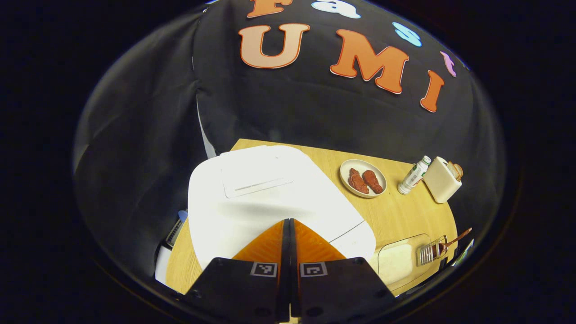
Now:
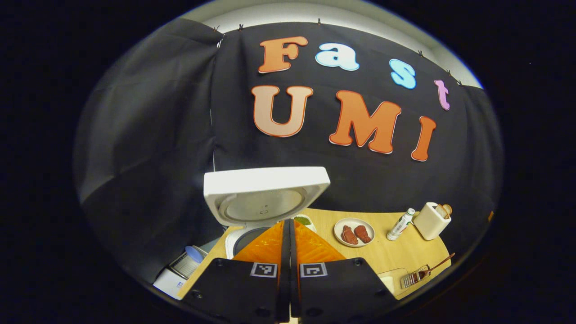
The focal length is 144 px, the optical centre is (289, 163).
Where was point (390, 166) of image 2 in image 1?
[399, 108]
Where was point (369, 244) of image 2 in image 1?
[380, 195]
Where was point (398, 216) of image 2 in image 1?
[408, 166]
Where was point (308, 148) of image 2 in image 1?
[305, 78]
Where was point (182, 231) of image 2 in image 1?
[170, 192]
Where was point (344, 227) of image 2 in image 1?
[351, 170]
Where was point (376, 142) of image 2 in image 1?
[384, 79]
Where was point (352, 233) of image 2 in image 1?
[361, 179]
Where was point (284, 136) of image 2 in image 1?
[276, 67]
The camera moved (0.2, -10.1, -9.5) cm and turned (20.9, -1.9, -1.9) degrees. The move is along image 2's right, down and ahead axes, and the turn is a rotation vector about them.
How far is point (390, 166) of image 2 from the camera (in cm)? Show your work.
In image 1: (399, 108)
Lens distortion: too large to triangulate
Depth ≈ 62.6 cm
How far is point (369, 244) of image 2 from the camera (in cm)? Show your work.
In image 1: (380, 195)
Lens distortion: too large to triangulate
Depth ≈ 43.8 cm
